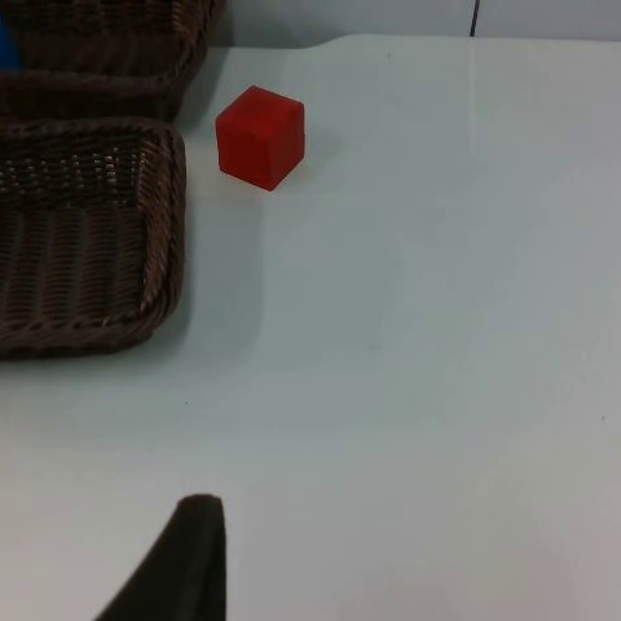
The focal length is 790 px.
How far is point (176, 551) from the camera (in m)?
0.093
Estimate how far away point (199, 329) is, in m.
0.508
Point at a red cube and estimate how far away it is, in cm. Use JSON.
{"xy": [261, 130], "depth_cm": 56.1}
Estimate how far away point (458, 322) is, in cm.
50.1
